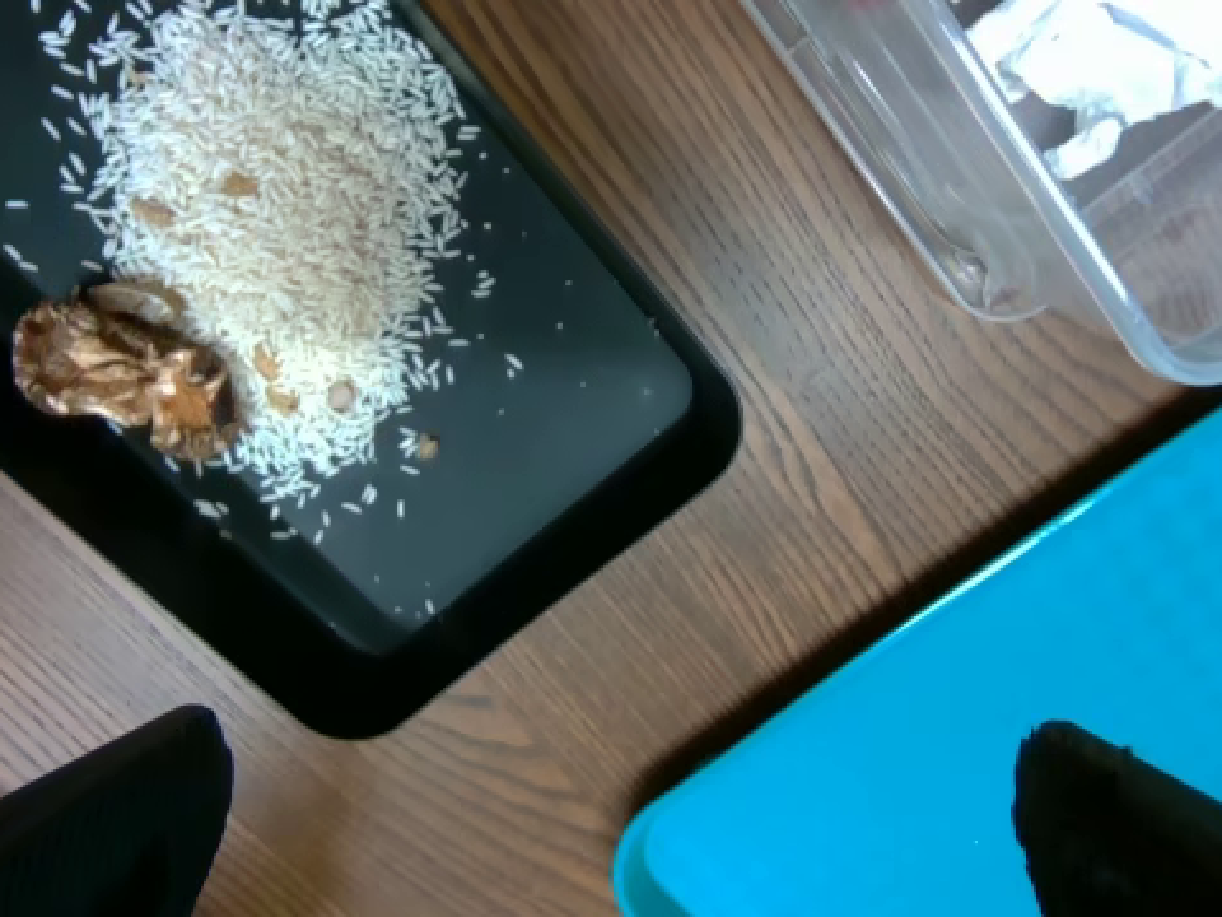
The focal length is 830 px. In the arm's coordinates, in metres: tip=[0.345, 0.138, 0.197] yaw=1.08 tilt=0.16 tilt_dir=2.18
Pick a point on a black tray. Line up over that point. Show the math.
Black tray: at (586, 444)
Where the gripper would land: (584, 378)
Gap right in the image ~ 0.000 m
Gap up in the image ~ -0.024 m
Image right, in the arm's axes = (cos(yaw), sin(yaw)) = (cos(1.08), sin(1.08)) = (0.471, 0.882)
Image up, in the arm's axes = (-sin(yaw), cos(yaw)) = (-0.882, 0.471)
Move = gap right * image right + gap up * image up = 0.000 * (0.471, 0.882) + (-0.024) * (-0.882, 0.471) = (0.021, -0.011) m
Goal = tip + move = (0.345, 0.138) + (0.021, -0.011) = (0.366, 0.127) m
Length of the move = sqrt(0.021**2 + (-0.011)**2) = 0.024 m
Lined up already (within 0.02 m)? 0.024 >= 0.02, so no
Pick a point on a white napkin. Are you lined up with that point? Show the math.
White napkin: at (1118, 59)
Where the gripper would land: (584, 378)
Gap right in the image ~ 0.147 m
Gap up in the image ~ 0.098 m
Image right, in the arm's axes = (cos(yaw), sin(yaw)) = (cos(1.08), sin(1.08)) = (0.471, 0.882)
Image up, in the arm's axes = (-sin(yaw), cos(yaw)) = (-0.882, 0.471)
Move = gap right * image right + gap up * image up = 0.147 * (0.471, 0.882) + 0.098 * (-0.882, 0.471) = (-0.017, 0.176) m
Goal = tip + move = (0.345, 0.138) + (-0.017, 0.176) = (0.328, 0.314) m
Length of the move = sqrt((-0.017)**2 + 0.176**2) = 0.177 m
Lined up (within 0.02 m)? 0.177 >= 0.02, so no
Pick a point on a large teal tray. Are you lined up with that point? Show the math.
Large teal tray: at (1202, 622)
Where the gripper would land: (584, 378)
Gap right in the image ~ 0.250 m
Gap up in the image ~ -0.102 m
Image right, in the arm's axes = (cos(yaw), sin(yaw)) = (cos(1.08), sin(1.08)) = (0.471, 0.882)
Image up, in the arm's axes = (-sin(yaw), cos(yaw)) = (-0.882, 0.471)
Move = gap right * image right + gap up * image up = 0.250 * (0.471, 0.882) + (-0.102) * (-0.882, 0.471) = (0.208, 0.172) m
Goal = tip + move = (0.345, 0.138) + (0.208, 0.172) = (0.553, 0.310) m
Length of the move = sqrt(0.208**2 + 0.172**2) = 0.270 m
Lined up (within 0.02 m)? 0.270 >= 0.02, so no
